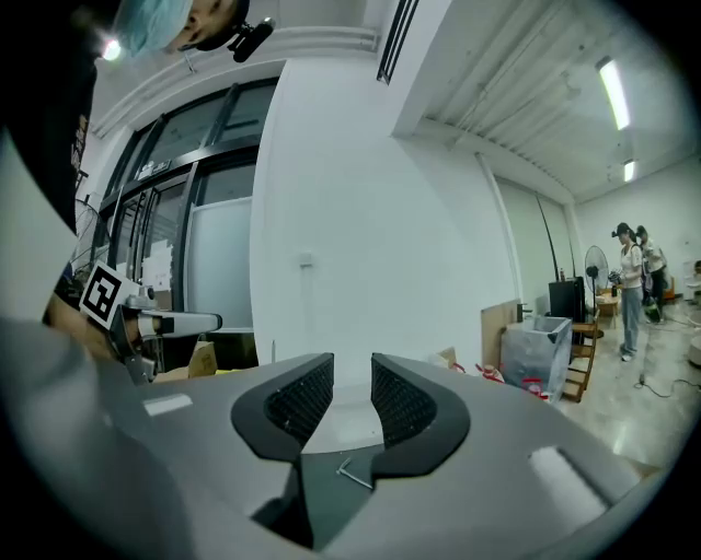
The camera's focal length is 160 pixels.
<question>The point at (x=446, y=351) or the point at (x=208, y=209): which one is nearer the camera?</question>
<answer>the point at (x=446, y=351)</answer>
<question>Can you tell me whether the point at (x=321, y=178) or the point at (x=490, y=374) is closer to the camera?</question>
<answer>the point at (x=490, y=374)</answer>
<question>how much further is the point at (x=241, y=256) than the point at (x=336, y=298) from the cam</question>
<answer>roughly 249 mm</answer>
